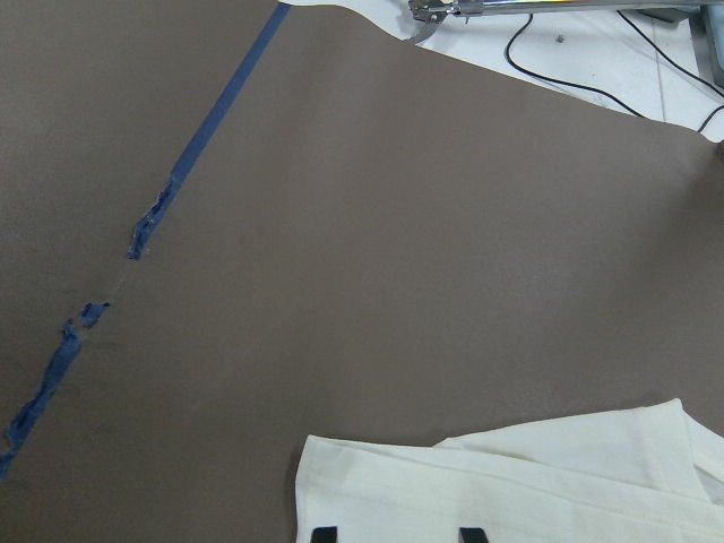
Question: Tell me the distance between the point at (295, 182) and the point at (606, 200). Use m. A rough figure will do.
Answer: 0.22

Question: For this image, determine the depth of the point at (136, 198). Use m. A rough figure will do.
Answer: 0.30

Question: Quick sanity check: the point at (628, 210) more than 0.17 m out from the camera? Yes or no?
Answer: Yes

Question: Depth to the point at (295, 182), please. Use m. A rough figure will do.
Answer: 0.32

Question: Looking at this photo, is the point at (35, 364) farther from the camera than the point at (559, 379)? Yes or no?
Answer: No

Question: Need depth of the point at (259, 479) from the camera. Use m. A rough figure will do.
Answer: 0.23

